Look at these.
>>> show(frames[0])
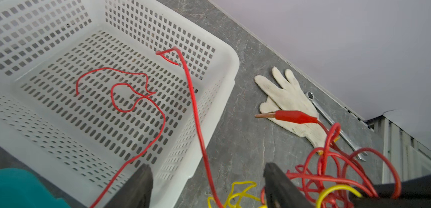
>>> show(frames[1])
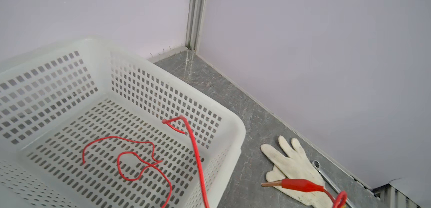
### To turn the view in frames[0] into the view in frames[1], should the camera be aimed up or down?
Up

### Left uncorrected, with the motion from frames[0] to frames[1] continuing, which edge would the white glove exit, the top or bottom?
Bottom

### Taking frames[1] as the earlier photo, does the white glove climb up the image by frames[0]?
Yes

